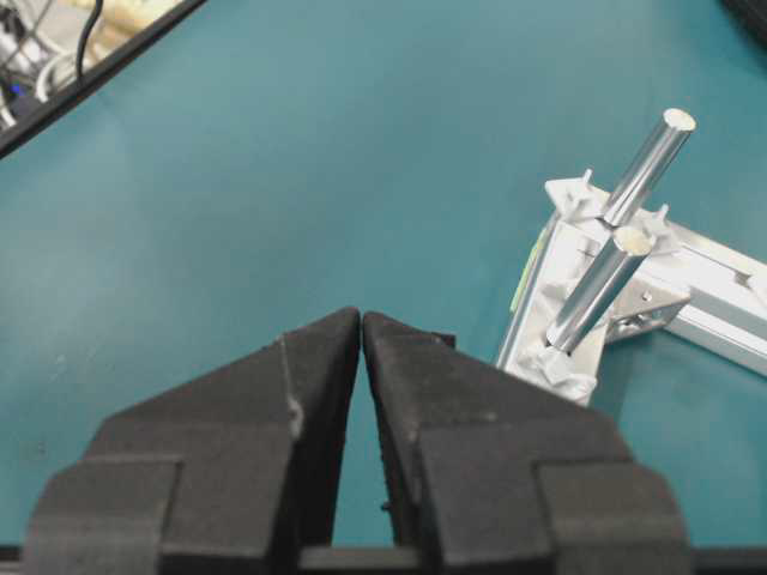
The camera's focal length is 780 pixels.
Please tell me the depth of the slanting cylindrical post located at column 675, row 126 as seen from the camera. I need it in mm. About 263 millimeters.
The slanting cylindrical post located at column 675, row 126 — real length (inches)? About 2.0 inches.
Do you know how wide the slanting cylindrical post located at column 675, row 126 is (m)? About 0.011 meters.
